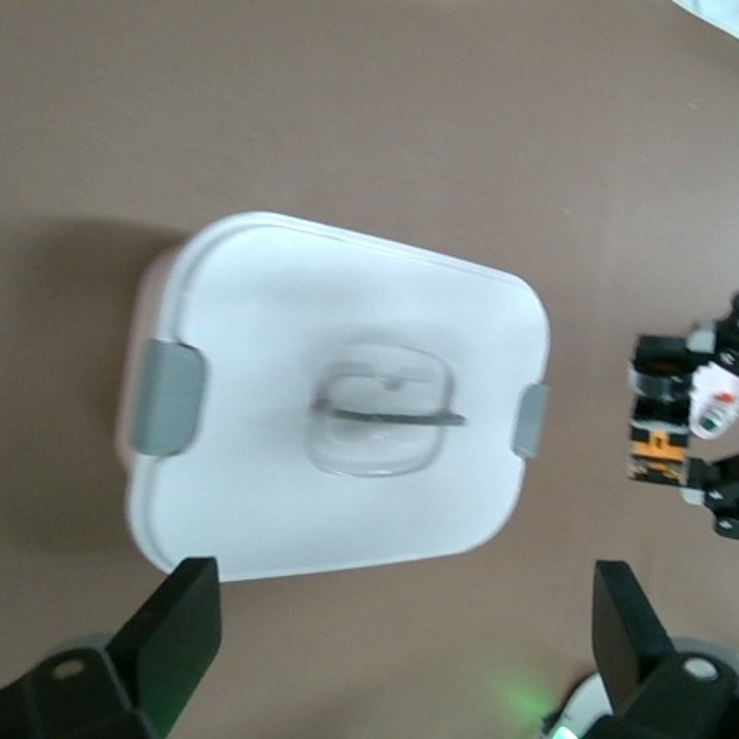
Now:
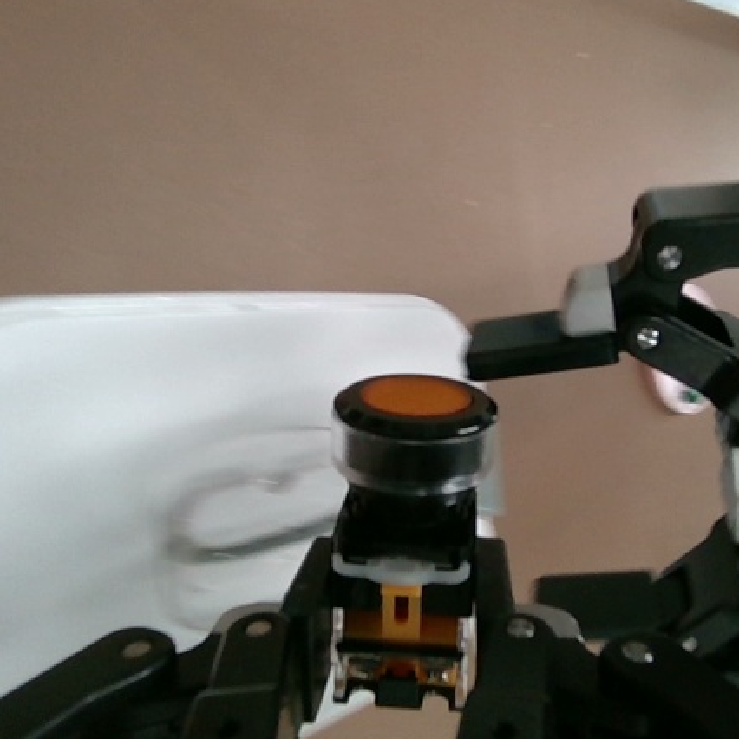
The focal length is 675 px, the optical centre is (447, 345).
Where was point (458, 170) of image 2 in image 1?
[563, 182]
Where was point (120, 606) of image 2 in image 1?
[282, 432]
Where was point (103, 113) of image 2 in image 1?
[317, 82]
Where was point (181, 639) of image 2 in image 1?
[309, 468]
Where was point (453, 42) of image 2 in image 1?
[586, 75]
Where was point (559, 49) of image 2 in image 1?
[673, 97]
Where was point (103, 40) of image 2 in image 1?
[330, 27]
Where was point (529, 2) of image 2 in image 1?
[658, 52]
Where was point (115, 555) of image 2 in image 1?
[287, 398]
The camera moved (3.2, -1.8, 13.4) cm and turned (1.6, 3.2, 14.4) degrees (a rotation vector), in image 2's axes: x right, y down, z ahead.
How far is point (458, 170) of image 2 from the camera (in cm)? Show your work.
Match in image 1: (563, 182)
Lens distortion: small
With the camera's turn undone = (563, 182) rotated by (-1.6, -3.2, -14.4) degrees = (483, 184)
Parallax in x = 483 - 458 = 25 px
Pixels from centre = 483 - 447 = 36 px
Depth = (focal length × move right - pixels from centre × move ahead) / parallax = (675 × 3.2 - 36 × 13.4) / 25 = (2160 - 482.4) / 25 = 1677.6 / 25 = 67.1 cm
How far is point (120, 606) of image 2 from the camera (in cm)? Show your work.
Match in image 1: (282, 432)
Lens distortion: small
With the camera's turn undone = (282, 432) rotated by (-1.6, -3.2, -14.4) degrees = (271, 496)
Parallax in x = 271 - 120 = 151 px
Pixels from centre = 271 - 447 = -176 px
Depth = (focal length × move right - pixels from centre × move ahead) / parallax = (675 × 3.2 - (-176) × 13.4) / 151 = (2160 - (-2358.4)) / 151 = 4518.4 / 151 = 29.9 cm
